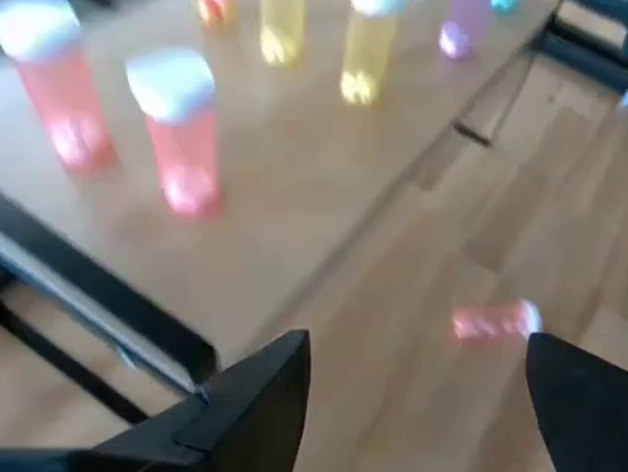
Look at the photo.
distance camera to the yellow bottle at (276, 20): 25.7 cm
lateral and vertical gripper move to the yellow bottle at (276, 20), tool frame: left 6.8 cm, up 9.2 cm
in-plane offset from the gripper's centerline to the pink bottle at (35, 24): left 12.8 cm, up 7.8 cm
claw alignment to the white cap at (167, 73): left 8.3 cm, up 6.2 cm
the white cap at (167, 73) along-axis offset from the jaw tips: 8.0 cm
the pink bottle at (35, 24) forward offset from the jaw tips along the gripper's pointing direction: 8.5 cm
